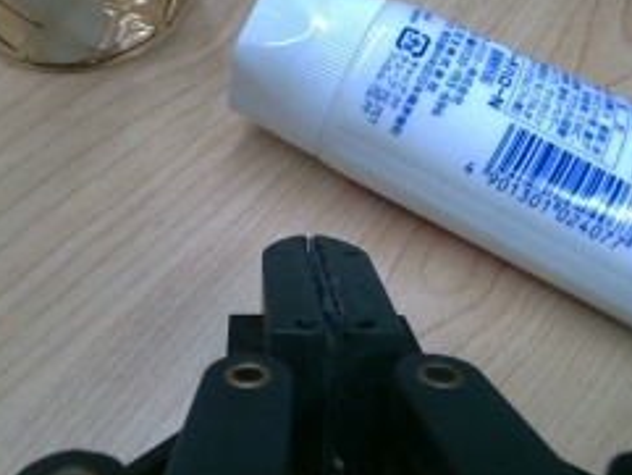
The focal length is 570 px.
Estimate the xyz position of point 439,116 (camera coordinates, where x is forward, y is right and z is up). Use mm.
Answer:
(119, 24, 24)

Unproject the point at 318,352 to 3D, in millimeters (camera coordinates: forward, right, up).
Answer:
(79, 0, -16)

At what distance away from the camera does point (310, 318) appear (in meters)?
0.082

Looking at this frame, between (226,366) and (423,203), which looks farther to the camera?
(423,203)

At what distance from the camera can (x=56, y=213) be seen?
0.138m

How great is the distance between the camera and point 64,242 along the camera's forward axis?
5.27 inches

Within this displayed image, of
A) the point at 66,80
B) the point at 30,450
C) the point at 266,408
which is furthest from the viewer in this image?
the point at 66,80

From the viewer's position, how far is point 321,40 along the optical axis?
0.121 meters

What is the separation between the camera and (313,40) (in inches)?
4.76

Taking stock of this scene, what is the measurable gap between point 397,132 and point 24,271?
92 millimetres

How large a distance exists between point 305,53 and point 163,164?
0.050m

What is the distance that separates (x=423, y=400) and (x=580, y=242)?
0.068m

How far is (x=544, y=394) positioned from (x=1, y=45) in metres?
0.164

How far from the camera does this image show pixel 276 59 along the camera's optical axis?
12.3cm

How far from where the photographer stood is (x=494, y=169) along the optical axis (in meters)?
0.120

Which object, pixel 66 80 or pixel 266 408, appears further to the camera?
pixel 66 80

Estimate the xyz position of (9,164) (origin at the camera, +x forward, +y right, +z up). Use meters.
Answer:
(0.144, -0.082, 0.020)

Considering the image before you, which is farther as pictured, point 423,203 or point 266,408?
point 423,203

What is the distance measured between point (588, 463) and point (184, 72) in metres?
0.139

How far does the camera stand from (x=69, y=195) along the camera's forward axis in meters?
0.141

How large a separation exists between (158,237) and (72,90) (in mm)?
57

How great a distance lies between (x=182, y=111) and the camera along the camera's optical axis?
0.156 m

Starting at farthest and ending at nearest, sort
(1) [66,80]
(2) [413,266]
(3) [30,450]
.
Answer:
(1) [66,80], (2) [413,266], (3) [30,450]
